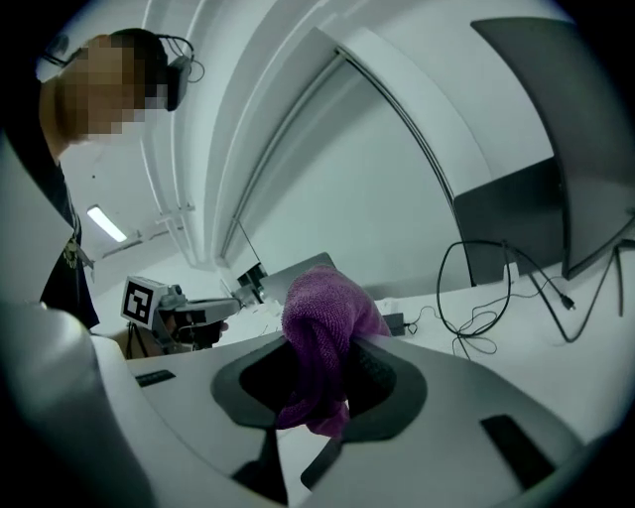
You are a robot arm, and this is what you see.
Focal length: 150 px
From where this photo was taken, how far away is the cloth at column 321, row 326 (centimeters)? Tell me briefly.

I'd say 8 cm.

Which sits in front relative to the camera, point column 387, row 289 or point column 217, row 286? Tell me briefly.

Going with point column 387, row 289.

Point column 371, row 179 is how far from the camera (centimeters)? Tell me briefly.

59 cm or so.

